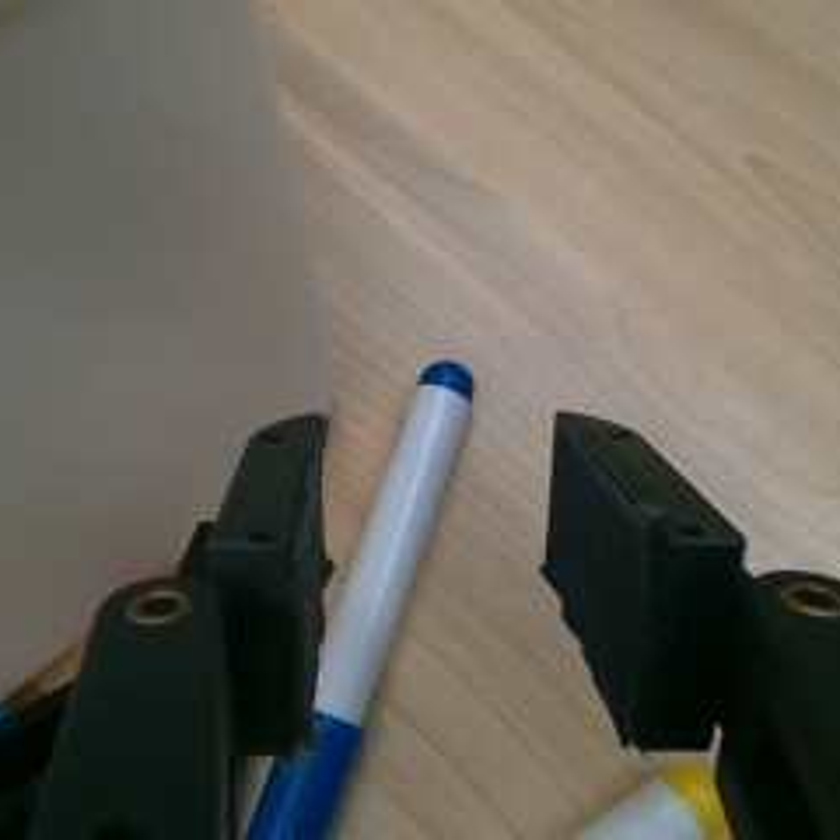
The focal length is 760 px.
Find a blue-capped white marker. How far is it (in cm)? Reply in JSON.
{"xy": [386, 526], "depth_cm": 17.7}
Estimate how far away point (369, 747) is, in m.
0.172
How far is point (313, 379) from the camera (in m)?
0.176
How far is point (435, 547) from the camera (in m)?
0.187
